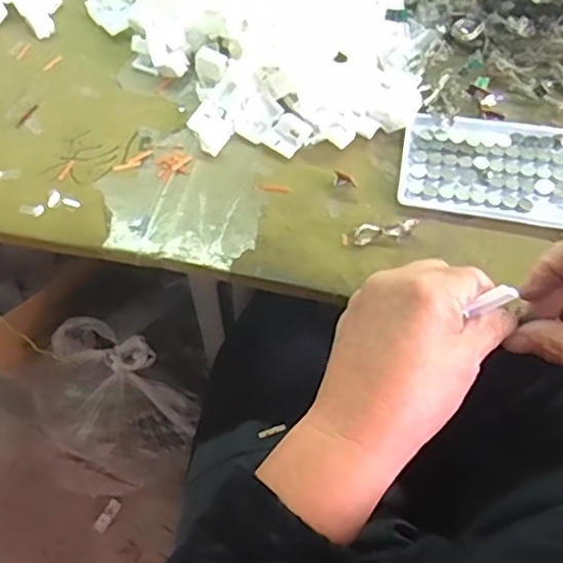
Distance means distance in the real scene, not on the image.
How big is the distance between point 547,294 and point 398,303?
91 mm

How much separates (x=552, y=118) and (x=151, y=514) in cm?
89.4

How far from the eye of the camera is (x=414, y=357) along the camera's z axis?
0.277m

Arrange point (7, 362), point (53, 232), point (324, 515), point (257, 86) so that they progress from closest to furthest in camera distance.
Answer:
point (324, 515), point (53, 232), point (257, 86), point (7, 362)

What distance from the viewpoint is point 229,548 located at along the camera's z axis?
26.6cm

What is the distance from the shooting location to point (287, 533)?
0.265 metres

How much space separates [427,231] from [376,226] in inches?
1.65

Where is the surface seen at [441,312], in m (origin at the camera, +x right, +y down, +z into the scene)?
(0.071, 0.014, 0.286)

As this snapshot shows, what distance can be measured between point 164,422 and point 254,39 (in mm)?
643

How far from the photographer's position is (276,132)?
0.505 metres

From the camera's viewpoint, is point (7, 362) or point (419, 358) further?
point (7, 362)

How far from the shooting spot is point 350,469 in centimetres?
27.2

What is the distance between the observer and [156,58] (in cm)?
53.7

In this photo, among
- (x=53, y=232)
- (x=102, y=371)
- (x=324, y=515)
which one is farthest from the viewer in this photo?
(x=102, y=371)

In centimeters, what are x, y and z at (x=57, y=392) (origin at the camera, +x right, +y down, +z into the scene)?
(-38.0, 18.8, 105.3)

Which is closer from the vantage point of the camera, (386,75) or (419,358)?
(419,358)

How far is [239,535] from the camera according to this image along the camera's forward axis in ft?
0.876

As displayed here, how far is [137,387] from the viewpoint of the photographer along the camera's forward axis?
0.972 metres

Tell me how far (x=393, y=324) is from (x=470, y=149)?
0.865 feet

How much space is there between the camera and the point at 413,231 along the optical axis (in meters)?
0.469

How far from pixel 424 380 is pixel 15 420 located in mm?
1071

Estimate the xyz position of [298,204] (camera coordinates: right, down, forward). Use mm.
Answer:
(13, -58, 481)

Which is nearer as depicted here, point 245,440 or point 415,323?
point 415,323
